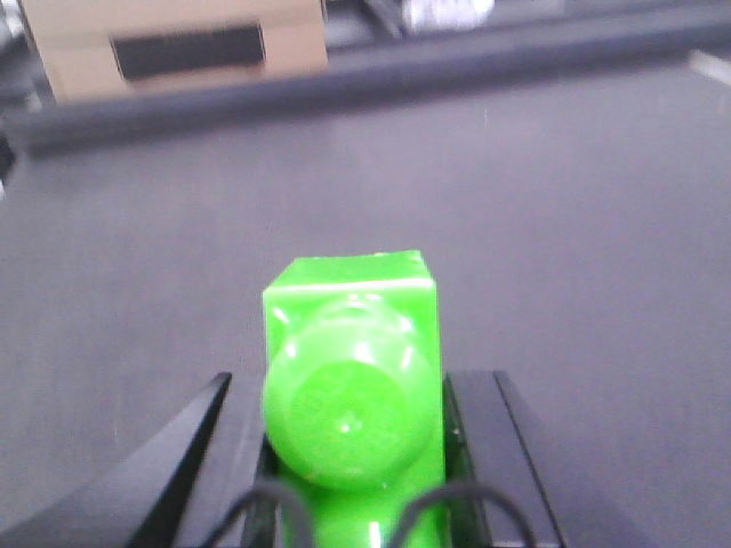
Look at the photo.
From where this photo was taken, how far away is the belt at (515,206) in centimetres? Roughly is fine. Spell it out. Seventy-four centimetres
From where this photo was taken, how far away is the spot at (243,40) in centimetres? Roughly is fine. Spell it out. Ninety-seven centimetres
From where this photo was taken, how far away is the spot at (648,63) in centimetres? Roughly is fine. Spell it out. One hundred eight centimetres
